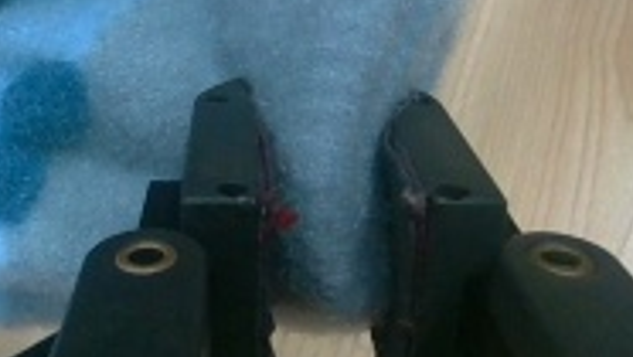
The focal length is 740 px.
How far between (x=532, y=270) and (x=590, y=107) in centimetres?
18.4

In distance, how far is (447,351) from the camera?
0.081 meters

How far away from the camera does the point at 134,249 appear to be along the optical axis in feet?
0.226

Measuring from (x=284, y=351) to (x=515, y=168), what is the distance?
92mm

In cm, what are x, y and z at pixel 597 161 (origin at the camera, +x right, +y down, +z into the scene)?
(8.5, -0.6, 23.5)

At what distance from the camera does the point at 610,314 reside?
0.219 feet

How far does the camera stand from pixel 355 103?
91mm

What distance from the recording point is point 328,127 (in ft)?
0.295

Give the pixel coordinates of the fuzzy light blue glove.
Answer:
[321, 1]

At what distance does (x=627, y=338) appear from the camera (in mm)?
64

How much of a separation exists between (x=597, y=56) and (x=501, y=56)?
0.029 metres

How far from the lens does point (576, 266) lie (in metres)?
0.074

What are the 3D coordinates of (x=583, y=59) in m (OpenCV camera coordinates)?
(0.086, -0.039, 0.247)

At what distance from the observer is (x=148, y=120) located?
3.82 inches

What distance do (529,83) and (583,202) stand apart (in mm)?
42
